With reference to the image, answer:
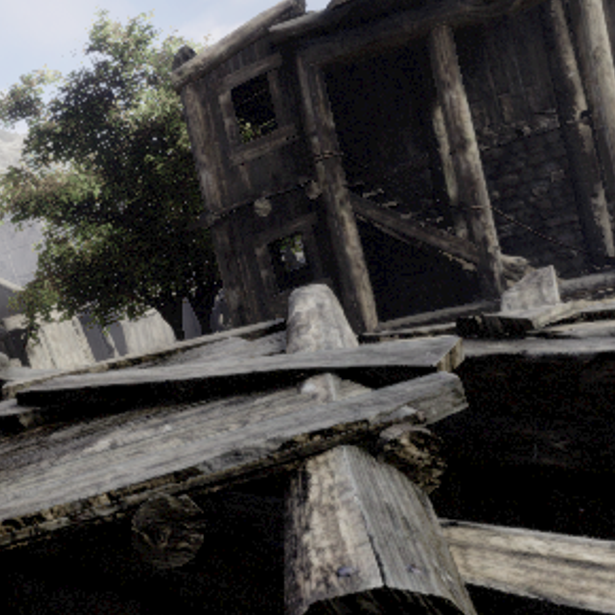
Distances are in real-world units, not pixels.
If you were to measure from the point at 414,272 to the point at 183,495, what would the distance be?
13756mm

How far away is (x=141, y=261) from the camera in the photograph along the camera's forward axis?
63.0 ft

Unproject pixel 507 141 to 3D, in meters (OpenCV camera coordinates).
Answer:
(3.81, -3.16, 15.27)

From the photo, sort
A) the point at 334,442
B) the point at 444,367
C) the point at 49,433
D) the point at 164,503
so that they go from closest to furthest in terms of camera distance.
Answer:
the point at 164,503 → the point at 334,442 → the point at 444,367 → the point at 49,433

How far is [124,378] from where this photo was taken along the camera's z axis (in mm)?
3675

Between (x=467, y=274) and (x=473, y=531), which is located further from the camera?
(x=467, y=274)

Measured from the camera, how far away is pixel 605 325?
4.50 meters

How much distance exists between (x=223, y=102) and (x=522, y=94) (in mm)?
6016

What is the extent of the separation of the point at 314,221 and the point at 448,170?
3.44 m

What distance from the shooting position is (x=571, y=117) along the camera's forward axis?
49.9 feet

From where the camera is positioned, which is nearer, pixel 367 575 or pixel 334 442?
pixel 367 575

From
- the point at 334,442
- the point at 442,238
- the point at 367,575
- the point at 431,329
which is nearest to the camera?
the point at 367,575

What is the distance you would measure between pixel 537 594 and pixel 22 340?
2667cm

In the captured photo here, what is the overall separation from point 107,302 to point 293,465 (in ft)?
61.5

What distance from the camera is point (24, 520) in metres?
1.88

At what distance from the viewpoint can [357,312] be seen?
1322cm

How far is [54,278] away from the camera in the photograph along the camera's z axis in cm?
1808

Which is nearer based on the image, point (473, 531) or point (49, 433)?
point (473, 531)

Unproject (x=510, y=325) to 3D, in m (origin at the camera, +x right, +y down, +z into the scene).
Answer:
(1.25, 0.15, 4.68)

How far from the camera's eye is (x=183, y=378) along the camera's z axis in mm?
3331

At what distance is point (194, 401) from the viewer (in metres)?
3.25

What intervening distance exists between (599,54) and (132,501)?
1302cm

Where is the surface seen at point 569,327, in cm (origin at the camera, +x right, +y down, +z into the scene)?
(159, 16, 467)
